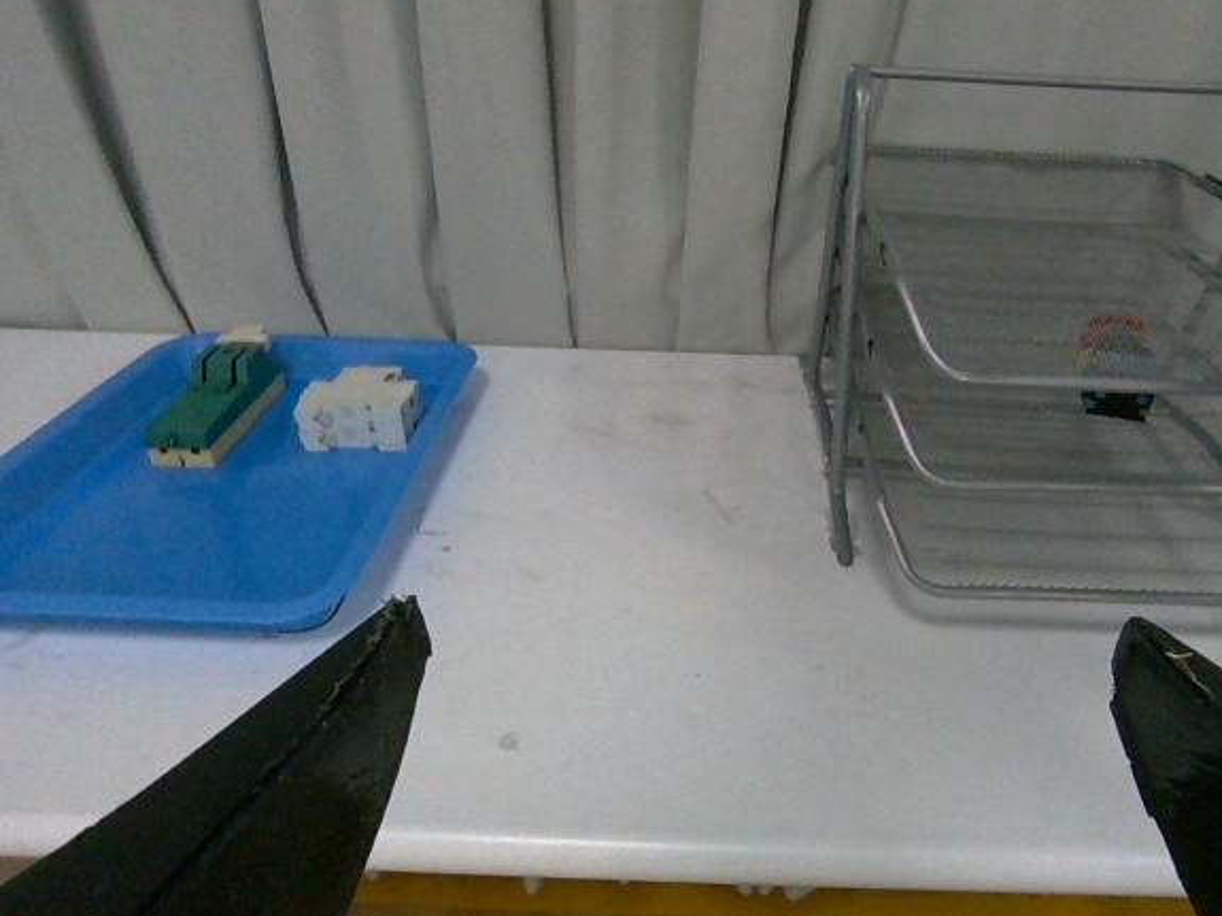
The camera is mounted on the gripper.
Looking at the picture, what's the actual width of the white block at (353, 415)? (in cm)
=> 8.8 cm.
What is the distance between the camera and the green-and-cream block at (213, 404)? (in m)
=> 0.612 m.
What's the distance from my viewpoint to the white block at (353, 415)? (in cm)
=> 60.5 cm.
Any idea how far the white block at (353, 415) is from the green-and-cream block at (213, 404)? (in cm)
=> 10.6 cm.
